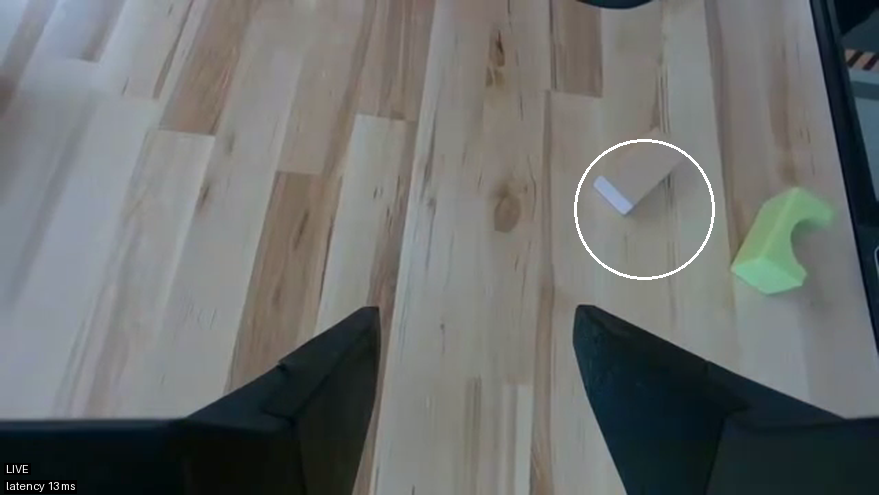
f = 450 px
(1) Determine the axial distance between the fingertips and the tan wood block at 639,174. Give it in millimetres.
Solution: 203 millimetres
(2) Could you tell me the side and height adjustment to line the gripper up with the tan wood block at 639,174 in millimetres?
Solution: right: 122 millimetres, up: 2 millimetres
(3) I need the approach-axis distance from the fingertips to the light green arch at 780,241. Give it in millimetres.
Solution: 165 millimetres
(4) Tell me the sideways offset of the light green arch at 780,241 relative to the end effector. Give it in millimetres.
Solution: right: 200 millimetres
